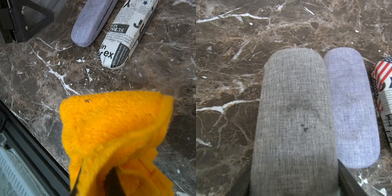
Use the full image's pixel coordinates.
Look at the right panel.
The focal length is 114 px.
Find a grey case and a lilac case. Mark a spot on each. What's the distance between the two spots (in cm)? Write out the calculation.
Grey case: pixel (292, 114), depth: about 8.1 cm
Lilac case: pixel (351, 109), depth: about 14.3 cm
Difference in the image plane: about 7.3 cm
Depth difference = 14.3 - 8.1 = 6.2 cm
Straight-line distance = sqrt(difference in the image plane^2 + depth difference^2) = sqrt(7.3^2 + 6.2^2) = 9.6 cm
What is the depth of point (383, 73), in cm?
17.3
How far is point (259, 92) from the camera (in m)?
0.177
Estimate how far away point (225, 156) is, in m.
0.150
